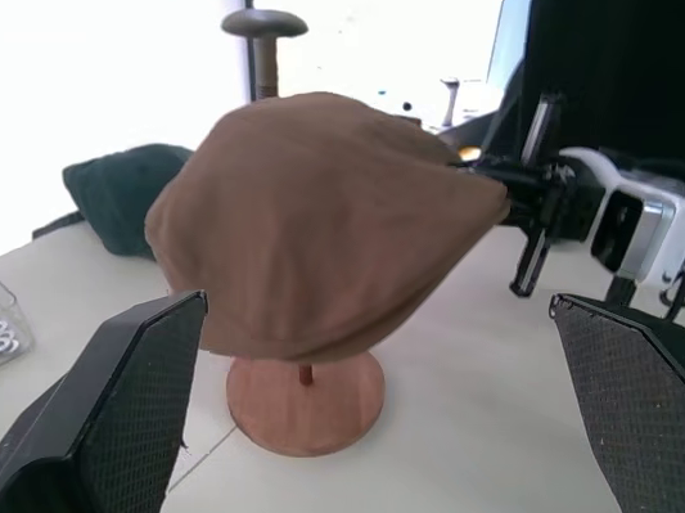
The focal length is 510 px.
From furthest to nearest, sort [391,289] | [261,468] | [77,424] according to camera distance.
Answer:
1. [261,468]
2. [391,289]
3. [77,424]

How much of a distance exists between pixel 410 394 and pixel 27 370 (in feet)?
1.135

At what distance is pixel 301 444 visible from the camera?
388 mm

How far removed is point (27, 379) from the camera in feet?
1.435

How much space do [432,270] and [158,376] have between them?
0.671 ft

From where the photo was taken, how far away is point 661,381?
0.235ft

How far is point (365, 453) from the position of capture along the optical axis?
39.4cm

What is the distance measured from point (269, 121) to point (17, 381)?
13.49 inches

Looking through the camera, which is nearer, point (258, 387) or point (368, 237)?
point (368, 237)

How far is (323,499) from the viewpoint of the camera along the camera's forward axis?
36.1cm

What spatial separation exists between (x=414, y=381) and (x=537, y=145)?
23.1cm

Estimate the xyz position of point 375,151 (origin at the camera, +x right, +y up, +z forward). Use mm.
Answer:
(18, 59, 286)

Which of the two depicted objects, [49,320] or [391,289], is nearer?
[391,289]

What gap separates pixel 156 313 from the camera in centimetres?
8.0

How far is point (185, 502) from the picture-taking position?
1.162ft

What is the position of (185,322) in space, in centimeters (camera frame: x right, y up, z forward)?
(-2.8, -1.2, 9.0)

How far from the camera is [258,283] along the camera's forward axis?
266 mm

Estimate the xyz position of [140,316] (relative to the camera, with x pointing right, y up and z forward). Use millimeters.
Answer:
(-32, -9, 78)

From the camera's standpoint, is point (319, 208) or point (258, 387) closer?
point (319, 208)

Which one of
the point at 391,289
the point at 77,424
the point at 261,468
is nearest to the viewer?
the point at 77,424

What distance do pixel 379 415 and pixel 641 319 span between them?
0.369 metres

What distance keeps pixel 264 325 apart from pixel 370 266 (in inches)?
2.53

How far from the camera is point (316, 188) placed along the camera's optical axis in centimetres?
26.9
